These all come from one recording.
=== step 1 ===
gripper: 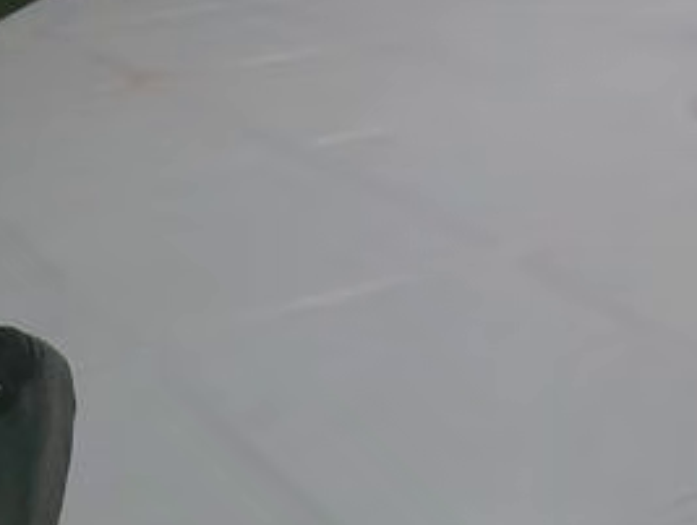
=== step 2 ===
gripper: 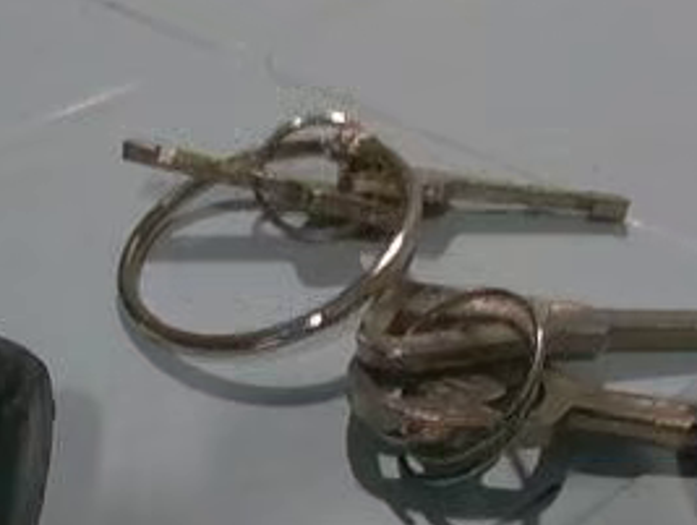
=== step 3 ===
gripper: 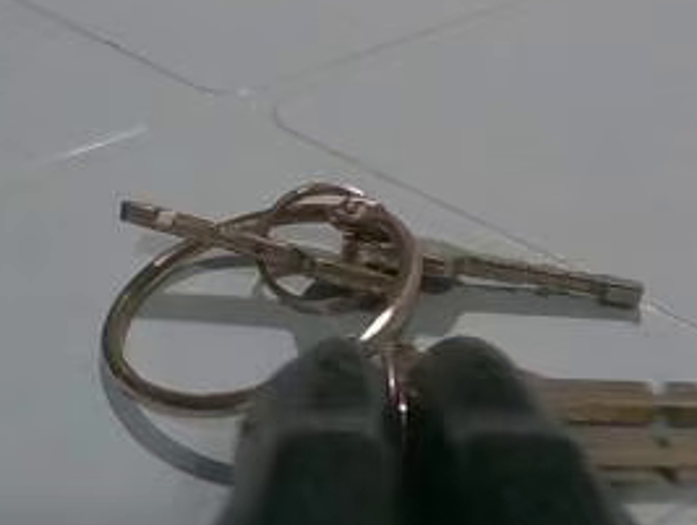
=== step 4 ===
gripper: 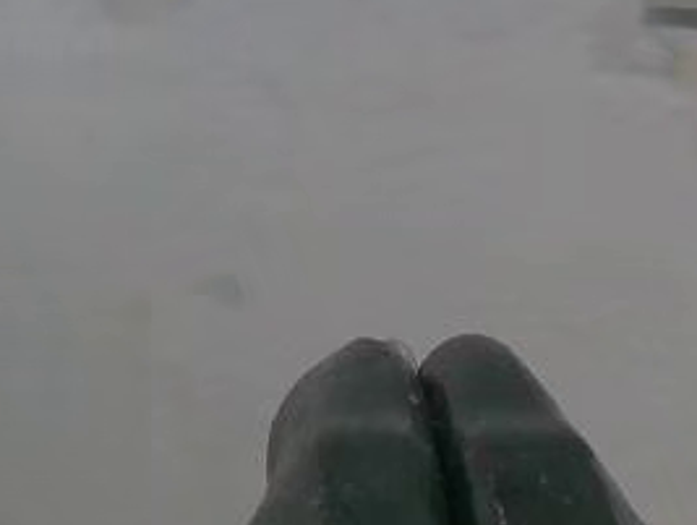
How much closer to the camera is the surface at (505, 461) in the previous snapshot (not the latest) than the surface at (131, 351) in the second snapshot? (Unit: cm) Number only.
4.6
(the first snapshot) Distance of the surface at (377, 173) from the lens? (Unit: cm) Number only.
37.7
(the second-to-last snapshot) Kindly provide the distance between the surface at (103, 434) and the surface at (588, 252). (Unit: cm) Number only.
7.1
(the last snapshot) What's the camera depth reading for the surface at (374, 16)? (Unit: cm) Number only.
47.4
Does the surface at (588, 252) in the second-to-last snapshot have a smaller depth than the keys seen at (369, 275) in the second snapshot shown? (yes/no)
No
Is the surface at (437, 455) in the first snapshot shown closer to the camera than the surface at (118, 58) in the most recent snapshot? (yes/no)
Yes
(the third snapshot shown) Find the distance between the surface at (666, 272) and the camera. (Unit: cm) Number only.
14.5
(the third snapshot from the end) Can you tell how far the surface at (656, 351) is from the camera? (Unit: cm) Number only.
12.3
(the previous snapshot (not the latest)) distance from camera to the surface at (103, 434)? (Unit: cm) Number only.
12.0
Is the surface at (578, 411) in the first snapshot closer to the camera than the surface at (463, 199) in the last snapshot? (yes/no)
Yes
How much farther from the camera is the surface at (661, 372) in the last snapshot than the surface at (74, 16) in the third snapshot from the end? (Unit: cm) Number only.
26.3
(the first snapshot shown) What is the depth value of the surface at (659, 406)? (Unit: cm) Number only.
24.6
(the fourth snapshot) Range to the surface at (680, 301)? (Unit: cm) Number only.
45.3
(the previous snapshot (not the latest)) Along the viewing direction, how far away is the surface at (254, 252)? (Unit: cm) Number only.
14.2
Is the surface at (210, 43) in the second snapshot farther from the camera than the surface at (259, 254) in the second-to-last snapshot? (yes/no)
Yes
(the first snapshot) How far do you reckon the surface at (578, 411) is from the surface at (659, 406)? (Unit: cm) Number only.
1.9
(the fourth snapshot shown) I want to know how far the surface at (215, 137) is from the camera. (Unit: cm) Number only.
54.0
